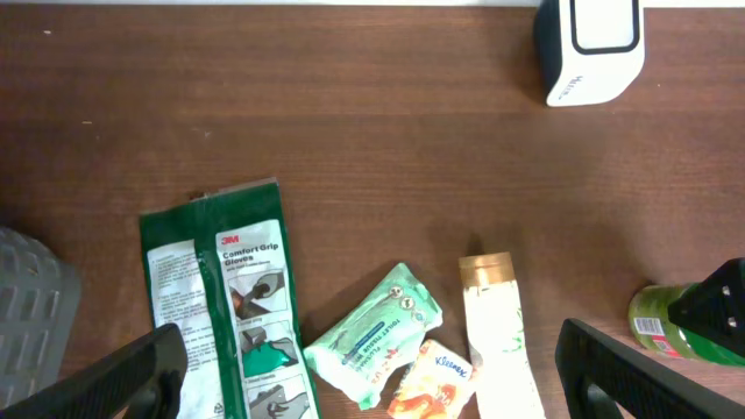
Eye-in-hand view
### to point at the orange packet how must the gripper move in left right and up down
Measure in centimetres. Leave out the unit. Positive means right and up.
(6, -20)

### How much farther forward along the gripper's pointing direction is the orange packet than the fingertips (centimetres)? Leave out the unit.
16

